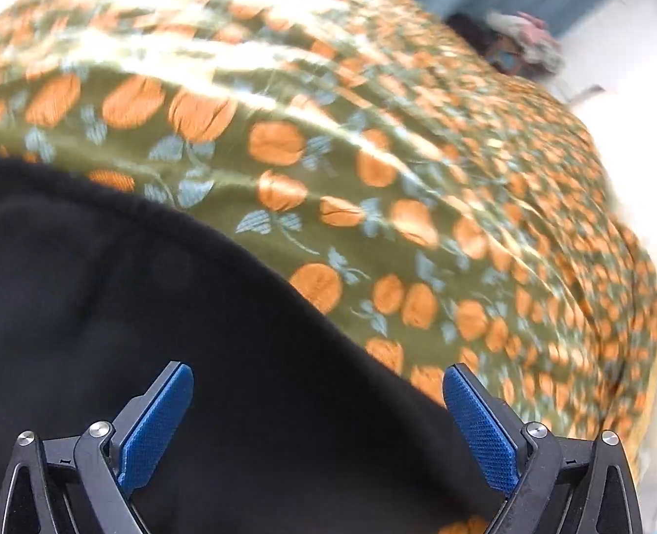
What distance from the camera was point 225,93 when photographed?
0.722 feet

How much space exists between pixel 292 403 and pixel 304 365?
23 mm

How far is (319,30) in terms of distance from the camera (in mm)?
399

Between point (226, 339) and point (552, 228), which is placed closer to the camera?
point (226, 339)

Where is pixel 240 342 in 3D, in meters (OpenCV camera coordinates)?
(-0.048, 0.041, 0.158)

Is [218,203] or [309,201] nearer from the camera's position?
[218,203]

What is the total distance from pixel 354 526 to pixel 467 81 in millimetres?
997

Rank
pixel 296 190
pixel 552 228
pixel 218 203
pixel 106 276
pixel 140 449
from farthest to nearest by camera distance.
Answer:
pixel 552 228, pixel 296 190, pixel 218 203, pixel 106 276, pixel 140 449

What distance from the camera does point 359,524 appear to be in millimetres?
129

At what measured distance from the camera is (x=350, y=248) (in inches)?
8.74

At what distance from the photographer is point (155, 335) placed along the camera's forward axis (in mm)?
136

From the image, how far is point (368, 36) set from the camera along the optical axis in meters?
0.48

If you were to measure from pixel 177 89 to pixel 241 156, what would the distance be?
0.293 feet

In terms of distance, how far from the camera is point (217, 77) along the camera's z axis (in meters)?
0.23

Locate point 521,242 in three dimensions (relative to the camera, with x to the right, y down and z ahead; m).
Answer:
(0.311, -0.042, 0.415)

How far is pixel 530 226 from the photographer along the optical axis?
458 millimetres

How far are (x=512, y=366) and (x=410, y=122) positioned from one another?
1.127 feet

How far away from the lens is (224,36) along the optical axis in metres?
0.28

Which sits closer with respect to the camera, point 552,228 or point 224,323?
point 224,323

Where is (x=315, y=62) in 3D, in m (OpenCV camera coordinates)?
(-0.014, -0.268, 0.331)

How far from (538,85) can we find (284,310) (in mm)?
2243

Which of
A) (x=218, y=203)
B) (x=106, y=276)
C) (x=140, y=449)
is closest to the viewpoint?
(x=140, y=449)

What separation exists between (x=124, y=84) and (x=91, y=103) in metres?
0.03
